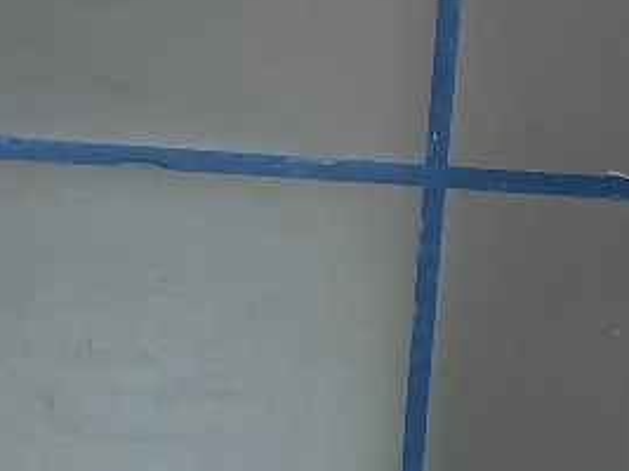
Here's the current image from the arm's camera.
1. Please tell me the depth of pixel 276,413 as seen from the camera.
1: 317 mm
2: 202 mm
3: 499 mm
3
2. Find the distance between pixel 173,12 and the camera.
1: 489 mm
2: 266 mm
1
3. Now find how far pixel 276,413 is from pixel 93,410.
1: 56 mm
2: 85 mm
2
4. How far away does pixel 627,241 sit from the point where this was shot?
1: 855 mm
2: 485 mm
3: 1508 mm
2
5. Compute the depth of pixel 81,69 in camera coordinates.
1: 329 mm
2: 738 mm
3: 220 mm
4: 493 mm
4
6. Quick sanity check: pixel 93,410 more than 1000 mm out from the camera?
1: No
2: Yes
1
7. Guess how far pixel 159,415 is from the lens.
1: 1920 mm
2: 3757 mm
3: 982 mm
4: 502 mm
4
